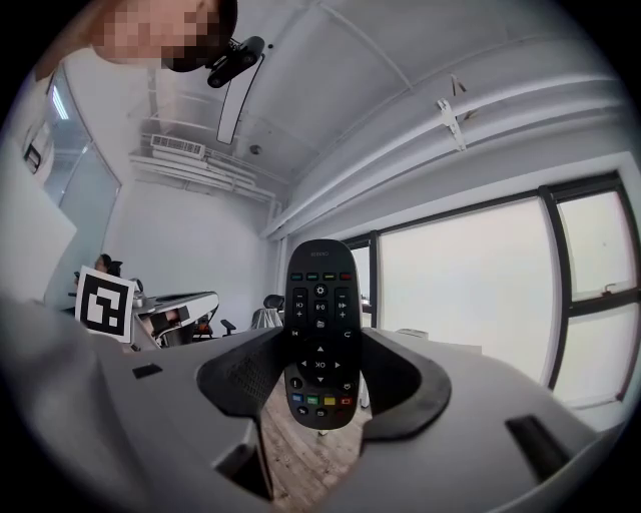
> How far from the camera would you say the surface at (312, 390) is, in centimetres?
~9.3 centimetres
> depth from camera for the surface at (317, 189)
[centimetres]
~125.8 centimetres
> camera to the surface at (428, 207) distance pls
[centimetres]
~103.2 centimetres
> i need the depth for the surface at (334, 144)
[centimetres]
~180.2 centimetres
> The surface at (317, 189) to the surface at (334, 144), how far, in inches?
~43.9 inches
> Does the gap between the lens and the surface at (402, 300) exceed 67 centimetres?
yes
